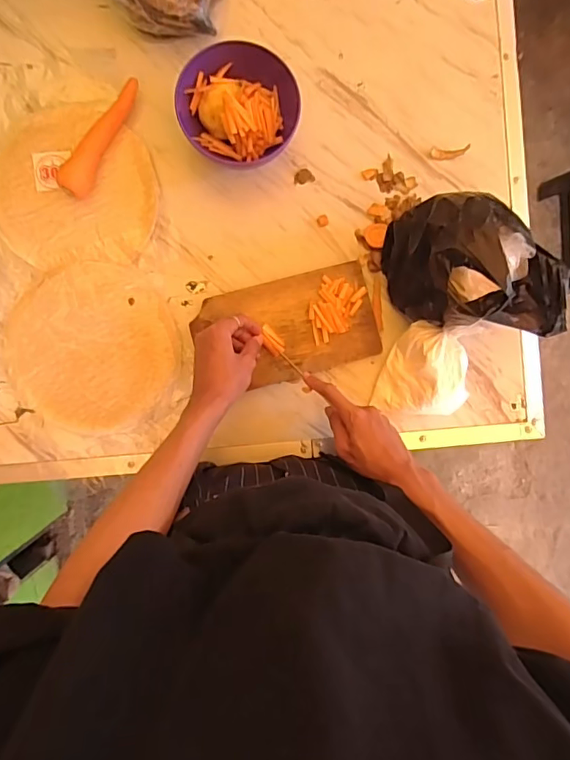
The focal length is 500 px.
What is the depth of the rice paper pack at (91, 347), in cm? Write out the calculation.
Endpoints: (3, 347), (180, 347)
Real size ≈ 23.4 cm
Size in pixels = 180 − 3 = 177 px
Depth = focal length × real size ÷ size in pixels = 500 × 23.4 ÷ 177 = 66.1 cm
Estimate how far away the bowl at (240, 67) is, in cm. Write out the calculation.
Endpoints: (237, 40), (237, 168)
Real size ≈ 16.7 cm
Size in pixels = 168 − 40 = 128 px
Depth = focal length × real size ÷ size in pixels = 500 × 16.7 ÷ 128 = 65.2 cm
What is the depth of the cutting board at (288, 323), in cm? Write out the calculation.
Endpoints: (192, 337), (367, 291)
Real size ≈ 24.5 cm
Size in pixels = √((367 − 192)² + (337 − 291)²) = 181 px
Depth = focal length × real size ÷ size in pixels = 500 × 24.5 ÷ 181 = 67.7 cm
